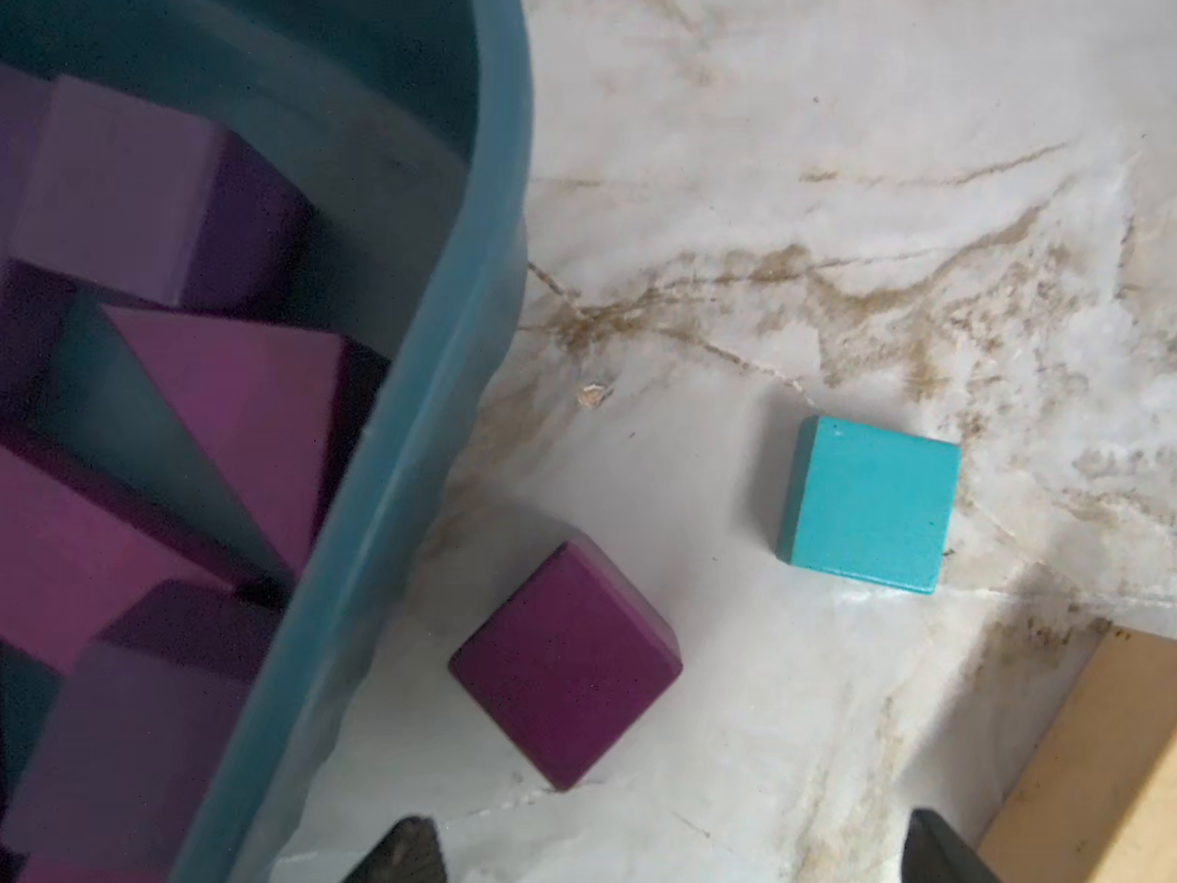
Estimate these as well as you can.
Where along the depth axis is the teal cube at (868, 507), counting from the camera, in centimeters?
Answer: 12.7
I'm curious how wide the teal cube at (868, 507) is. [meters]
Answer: 0.032
